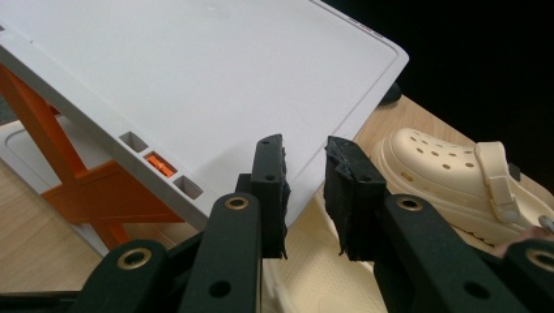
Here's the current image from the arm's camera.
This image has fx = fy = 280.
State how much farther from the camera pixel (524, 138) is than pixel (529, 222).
39.4 centimetres
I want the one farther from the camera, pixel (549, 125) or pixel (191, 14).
Pixel (549, 125)
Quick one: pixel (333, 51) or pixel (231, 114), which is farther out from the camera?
Pixel (333, 51)
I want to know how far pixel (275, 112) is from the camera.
13.9 centimetres
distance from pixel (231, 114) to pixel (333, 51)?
11.1 centimetres
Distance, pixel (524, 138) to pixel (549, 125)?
5.5 centimetres
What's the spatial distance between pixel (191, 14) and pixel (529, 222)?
42.6 centimetres
